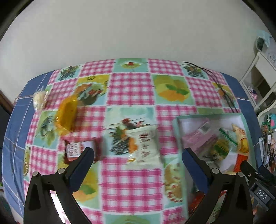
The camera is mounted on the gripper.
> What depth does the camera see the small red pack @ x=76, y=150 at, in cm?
18.0 cm
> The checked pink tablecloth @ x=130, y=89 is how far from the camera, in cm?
27.8 cm
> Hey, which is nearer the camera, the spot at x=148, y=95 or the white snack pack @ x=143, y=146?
The white snack pack @ x=143, y=146
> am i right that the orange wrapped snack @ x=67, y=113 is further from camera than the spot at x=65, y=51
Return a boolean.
False
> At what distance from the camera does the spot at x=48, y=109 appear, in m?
0.248 m
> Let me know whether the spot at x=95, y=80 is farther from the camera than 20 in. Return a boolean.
False
